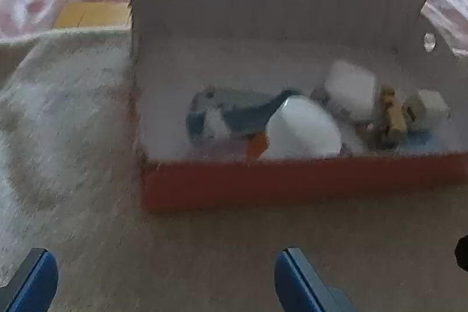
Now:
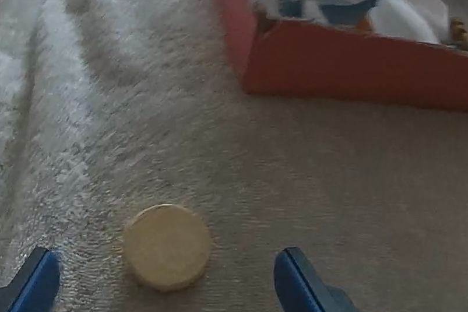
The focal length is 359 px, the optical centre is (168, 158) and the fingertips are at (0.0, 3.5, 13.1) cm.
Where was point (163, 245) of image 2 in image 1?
out of view
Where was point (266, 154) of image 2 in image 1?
[160, 271]
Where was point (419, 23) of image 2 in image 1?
[322, 127]
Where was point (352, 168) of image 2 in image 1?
[245, 276]
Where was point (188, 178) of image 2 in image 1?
[93, 295]
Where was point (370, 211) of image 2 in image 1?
out of view
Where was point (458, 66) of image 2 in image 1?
[362, 168]
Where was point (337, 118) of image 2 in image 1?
[235, 228]
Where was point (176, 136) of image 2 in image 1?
[84, 257]
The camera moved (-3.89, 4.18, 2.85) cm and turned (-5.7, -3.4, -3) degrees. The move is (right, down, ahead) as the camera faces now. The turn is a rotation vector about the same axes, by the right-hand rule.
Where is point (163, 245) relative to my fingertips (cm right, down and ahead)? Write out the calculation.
Match in image 1: out of view, so can't triangulate
Estimated depth: about 12.6 cm
Right of the camera = (x - centre x) * depth / focal length = (163 - 168) * 12.6 / 359 = -0.2 cm
Down from the camera = (y - centre y) * depth / focal length = (245 - 158) * 12.6 / 359 = 3.1 cm
From the fingertips = (right, down, depth) - fingertips = (-0.2, 3.1, 12.6) - (0.0, 3.5, 13.1) = (-0.2, -0.4, -0.5) cm
Is that point where the fingertips would close? yes
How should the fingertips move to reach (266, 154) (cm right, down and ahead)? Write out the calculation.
Match in image 1: (160, 271)
Lens distortion: small
With the camera's turn undone = (160, 271) rotated by (5.7, 3.4, 3) degrees = (176, 233)
Shift in x = 176 - 266 = -90 px
Pixels from centre = 176 - 168 = 8 px
Depth = (focal length * move right - pixels from centre * move ahead) / shift = (359 * (-3.89) - 8 * 2.85) / (-90) = (-1396.51 - 22.8) / (-90) = -1419.31 / (-90) = 15.8 cm
Right of the camera = (x - centre x) * depth / focal length = (266 - 168) * 15.8 / 359 = 4.3 cm
Down from the camera = (y - centre y) * depth / focal length = (154 - 158) * 15.8 / 359 = -0.2 cm
From the fingertips = (right, down, depth) - fingertips = (4.3, -0.2, 15.8) - (0.0, 3.5, 13.1) = (4.3, -3.7, 2.7) cm
Is that point where the fingertips would close? no
